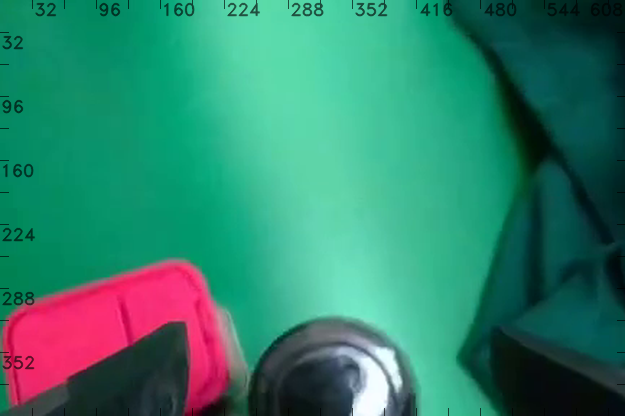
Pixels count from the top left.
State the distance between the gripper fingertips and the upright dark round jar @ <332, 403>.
0.8 in.
